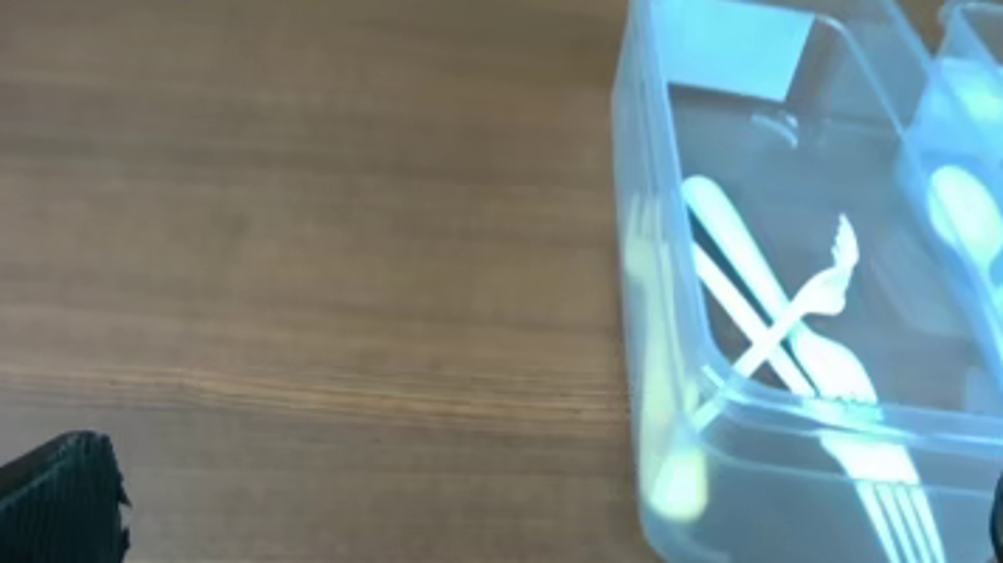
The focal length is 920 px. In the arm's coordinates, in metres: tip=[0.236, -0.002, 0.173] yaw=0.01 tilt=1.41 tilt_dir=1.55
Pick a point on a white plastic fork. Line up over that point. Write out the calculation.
White plastic fork: at (877, 463)
Where the gripper would land: below the image
Error right in the image ≈ 0.107 m
Error up in the image ≈ 0.094 m
Image right, in the arm's axes = (cos(yaw), sin(yaw)) = (cos(0.01), sin(0.01)) = (1.000, 0.010)
Image up, in the arm's axes = (-sin(yaw), cos(yaw)) = (-0.010, 1.000)
Move = error right * image right + error up * image up = 0.107 * (1.000, 0.010) + 0.094 * (-0.010, 1.000) = (0.106, 0.095) m
Goal = tip + move = (0.236, -0.002) + (0.106, 0.095) = (0.342, 0.093) m
Length of the move = sqrt(0.106^2 + 0.095^2) = 0.142 m
Already lined up (within 0.02 m)? 0.142 >= 0.02, so no
